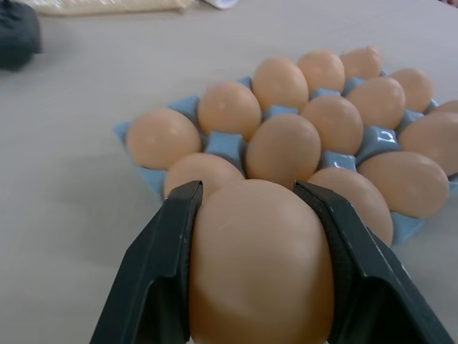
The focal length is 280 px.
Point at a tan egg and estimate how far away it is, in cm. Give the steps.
Location: (412, 184)
Edges: (385, 153), (435, 212)
Apparent size = √((435 - 385)² + (212 - 153)²) = 77 px
Real size ≈ 3.8 cm
Depth = focal length × real size / apparent size = 280 × 3.8 / 77 = 13.8 cm
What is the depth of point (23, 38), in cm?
21.7
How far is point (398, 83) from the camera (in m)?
0.193
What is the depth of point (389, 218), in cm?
14.2
